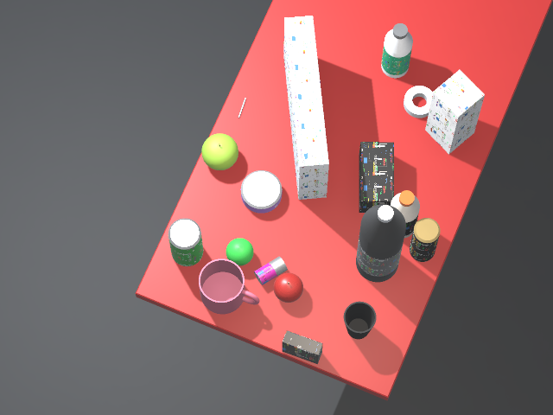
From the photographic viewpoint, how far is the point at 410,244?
3.72 meters

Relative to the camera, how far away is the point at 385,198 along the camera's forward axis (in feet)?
12.23

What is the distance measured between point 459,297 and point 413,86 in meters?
0.94

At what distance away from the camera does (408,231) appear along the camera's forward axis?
12.261 ft

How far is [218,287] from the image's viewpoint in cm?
373.6

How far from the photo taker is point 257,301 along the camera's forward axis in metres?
3.67

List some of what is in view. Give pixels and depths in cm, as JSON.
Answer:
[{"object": "box", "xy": [454, 111], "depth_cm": 364.0}, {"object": "can", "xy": [261, 191], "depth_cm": 377.1}]

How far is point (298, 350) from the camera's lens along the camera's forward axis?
11.945 feet

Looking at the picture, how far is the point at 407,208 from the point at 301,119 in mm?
276

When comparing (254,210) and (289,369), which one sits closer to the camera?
(254,210)

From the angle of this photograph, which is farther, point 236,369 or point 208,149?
point 236,369

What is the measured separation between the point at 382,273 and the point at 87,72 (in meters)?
1.45

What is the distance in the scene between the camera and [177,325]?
4625mm

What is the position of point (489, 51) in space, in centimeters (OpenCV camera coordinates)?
(45.6, -33.4, 391.2)

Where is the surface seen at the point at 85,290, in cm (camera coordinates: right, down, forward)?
(-48.7, 21.0, 465.5)

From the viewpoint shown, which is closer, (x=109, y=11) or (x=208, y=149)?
(x=208, y=149)

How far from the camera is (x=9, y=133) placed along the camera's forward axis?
4795 millimetres

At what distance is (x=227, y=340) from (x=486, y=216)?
0.74 meters
